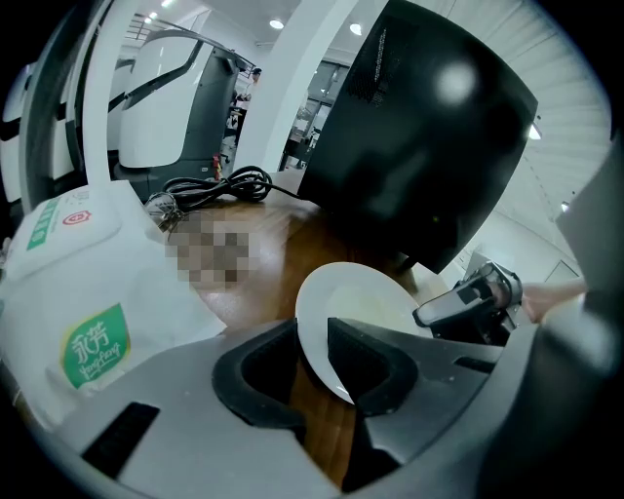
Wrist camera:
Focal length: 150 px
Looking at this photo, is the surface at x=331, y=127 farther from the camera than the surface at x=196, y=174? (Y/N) N.
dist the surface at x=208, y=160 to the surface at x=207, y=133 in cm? 24 cm.
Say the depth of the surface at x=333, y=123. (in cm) 26 cm.
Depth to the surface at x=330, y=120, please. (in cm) 26 cm.
